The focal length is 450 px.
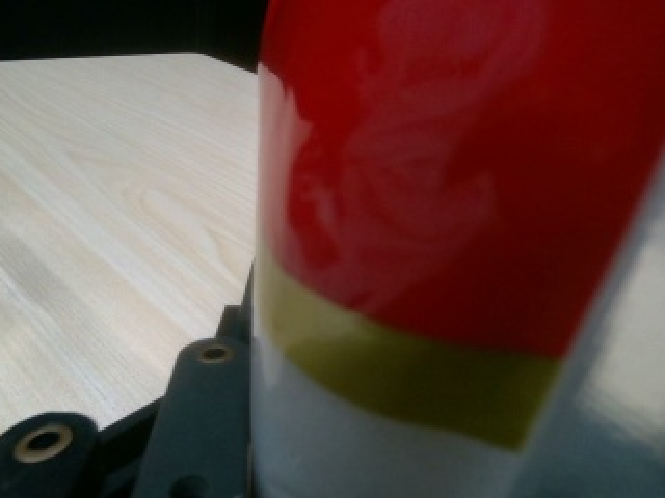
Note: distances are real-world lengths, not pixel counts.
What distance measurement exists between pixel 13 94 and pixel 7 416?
408 mm

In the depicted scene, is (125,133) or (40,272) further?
(125,133)

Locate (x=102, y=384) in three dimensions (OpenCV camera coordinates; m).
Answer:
(-0.099, 0.059, 0.187)

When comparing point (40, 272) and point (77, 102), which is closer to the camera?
point (40, 272)

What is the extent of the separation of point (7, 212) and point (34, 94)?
24.6 cm

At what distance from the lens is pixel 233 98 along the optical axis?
0.54 meters

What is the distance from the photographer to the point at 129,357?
20.1cm

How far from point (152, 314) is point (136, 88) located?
394 millimetres

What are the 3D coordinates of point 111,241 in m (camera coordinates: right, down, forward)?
(-0.137, -0.004, 0.270)

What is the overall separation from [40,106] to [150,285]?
0.31m

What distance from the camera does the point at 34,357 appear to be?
191mm

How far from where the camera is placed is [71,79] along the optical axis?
0.51 metres

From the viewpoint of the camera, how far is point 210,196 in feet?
1.11

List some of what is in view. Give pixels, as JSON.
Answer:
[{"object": "pouch", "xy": [485, 239]}]

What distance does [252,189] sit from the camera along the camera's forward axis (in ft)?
1.17

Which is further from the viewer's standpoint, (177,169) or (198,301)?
(177,169)

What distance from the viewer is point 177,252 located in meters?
0.27

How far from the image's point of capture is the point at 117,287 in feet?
0.78
